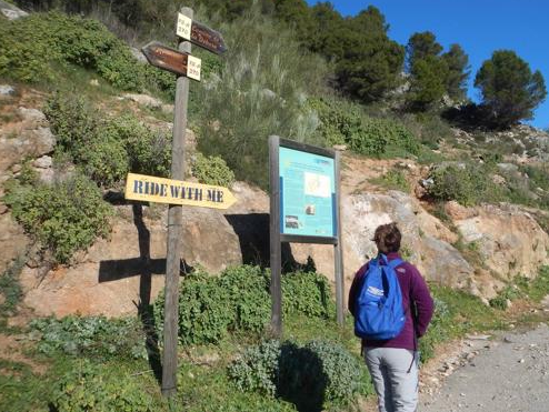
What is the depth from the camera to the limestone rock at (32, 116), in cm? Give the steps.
Opposite edges: (17, 112), (46, 118)
Physical size parallel to the image plane ≈ 38.4 cm
Apparent size = √((46 − 17)² + (118 − 112)²) = 30 px
Focal length ≈ 510 px
Depth = focal length × physical size / apparent size = 510 × 38.4 / 30 = 652.8 cm
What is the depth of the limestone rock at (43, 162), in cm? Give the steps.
Opposite edges: (32, 162), (52, 162)
Physical size parallel to the image plane ≈ 24.9 cm
Apparent size = 52 − 32 = 20 px
Depth = focal length × physical size / apparent size = 510 × 24.9 / 20 = 635.0 cm
